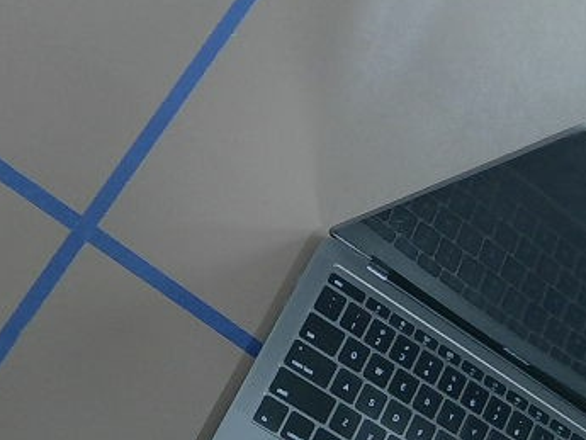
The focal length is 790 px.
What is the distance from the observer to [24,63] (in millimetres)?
432

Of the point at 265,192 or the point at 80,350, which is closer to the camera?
the point at 80,350

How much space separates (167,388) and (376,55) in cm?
24.6

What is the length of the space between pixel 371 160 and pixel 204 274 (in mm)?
130

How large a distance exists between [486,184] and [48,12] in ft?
0.846

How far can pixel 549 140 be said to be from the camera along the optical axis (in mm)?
317

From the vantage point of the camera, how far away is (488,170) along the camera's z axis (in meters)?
0.348

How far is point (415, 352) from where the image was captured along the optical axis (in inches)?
19.34

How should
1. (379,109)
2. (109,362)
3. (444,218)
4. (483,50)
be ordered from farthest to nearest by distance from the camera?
(483,50), (379,109), (109,362), (444,218)

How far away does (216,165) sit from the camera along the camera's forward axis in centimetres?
46.6

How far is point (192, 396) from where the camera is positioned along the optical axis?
445 millimetres

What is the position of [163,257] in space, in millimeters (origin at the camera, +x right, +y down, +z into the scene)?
(-74, 21, 449)

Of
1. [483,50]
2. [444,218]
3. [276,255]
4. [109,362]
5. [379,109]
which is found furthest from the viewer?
[483,50]

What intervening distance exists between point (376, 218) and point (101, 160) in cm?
15.7

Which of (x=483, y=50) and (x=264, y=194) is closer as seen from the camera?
(x=264, y=194)

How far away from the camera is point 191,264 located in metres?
0.454

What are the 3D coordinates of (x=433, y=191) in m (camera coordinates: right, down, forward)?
(0.066, -0.013, 0.382)

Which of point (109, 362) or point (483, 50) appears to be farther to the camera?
point (483, 50)

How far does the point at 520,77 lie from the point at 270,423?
0.942 feet

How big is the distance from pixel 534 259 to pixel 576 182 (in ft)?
0.249

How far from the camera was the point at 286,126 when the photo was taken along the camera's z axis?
486mm

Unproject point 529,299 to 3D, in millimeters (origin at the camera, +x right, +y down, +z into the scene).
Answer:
(126, 43, 436)

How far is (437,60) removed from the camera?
53.1 centimetres
